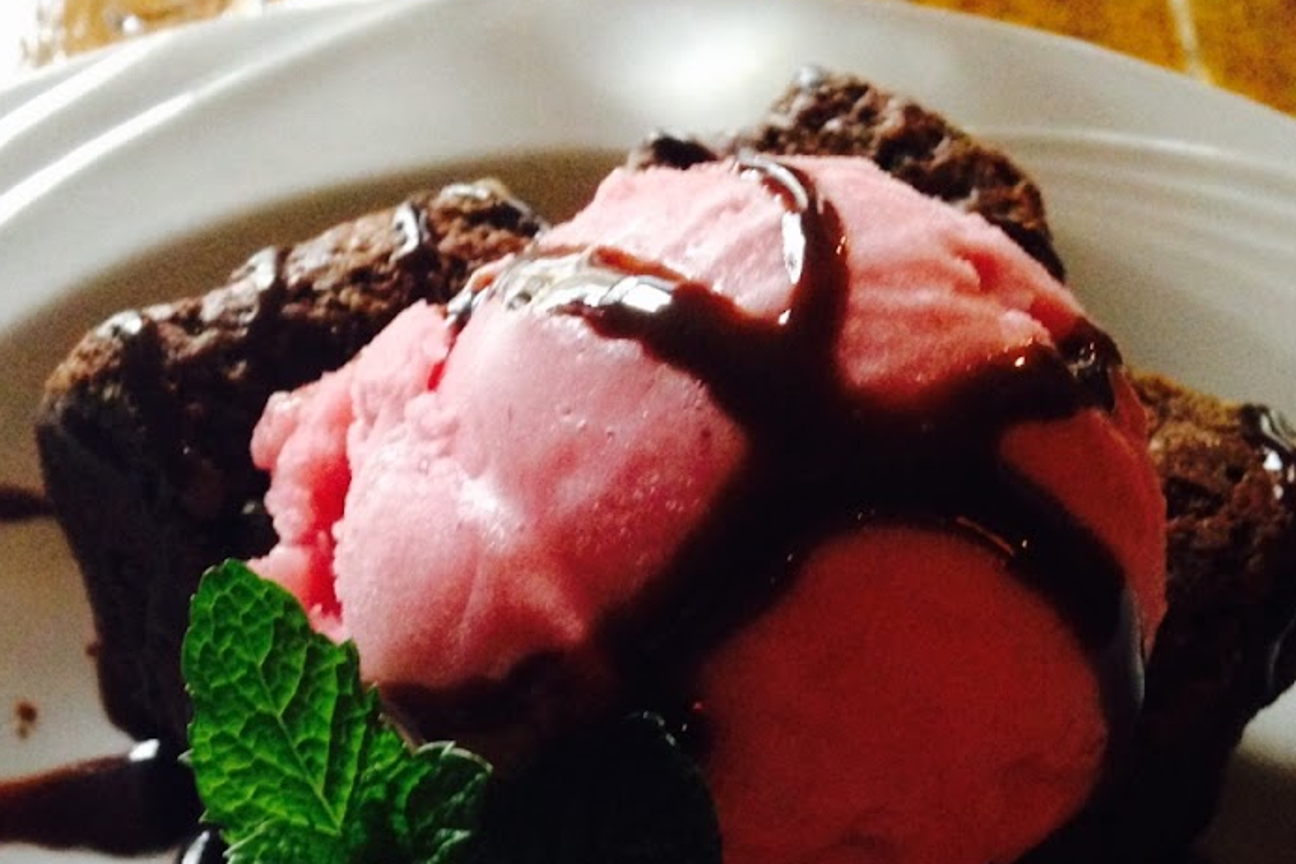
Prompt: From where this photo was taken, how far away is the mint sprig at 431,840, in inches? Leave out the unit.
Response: 7.2

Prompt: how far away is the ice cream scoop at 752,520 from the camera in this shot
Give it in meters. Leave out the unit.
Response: 0.185

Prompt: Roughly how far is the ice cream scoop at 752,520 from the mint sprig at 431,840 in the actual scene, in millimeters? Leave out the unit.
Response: 32

